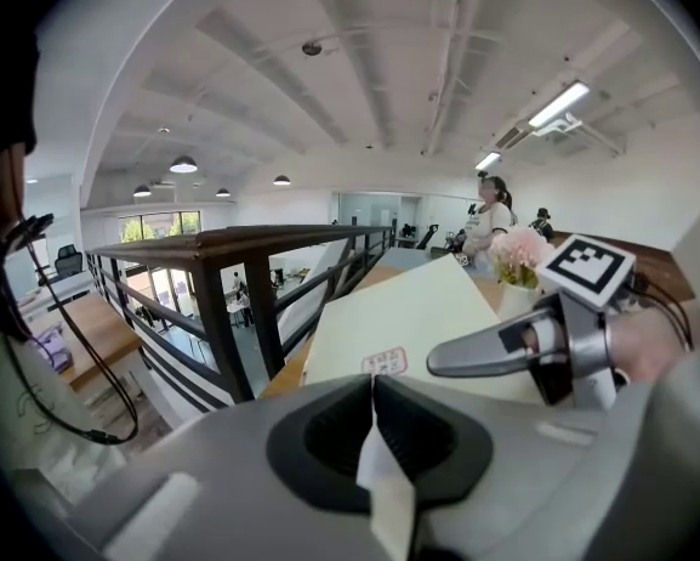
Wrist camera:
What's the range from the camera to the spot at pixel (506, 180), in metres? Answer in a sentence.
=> The distance from the camera to the spot at pixel (506, 180) comes out to 4.13 metres.
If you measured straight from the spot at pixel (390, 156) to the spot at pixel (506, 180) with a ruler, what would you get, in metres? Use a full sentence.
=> The 3D distance between the spot at pixel (390, 156) and the spot at pixel (506, 180) comes to 3.83 metres.
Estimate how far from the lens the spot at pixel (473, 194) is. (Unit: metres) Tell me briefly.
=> The spot at pixel (473, 194) sits 4.78 metres from the camera.
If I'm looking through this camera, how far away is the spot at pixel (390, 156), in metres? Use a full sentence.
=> The spot at pixel (390, 156) is at a depth of 5.21 metres.
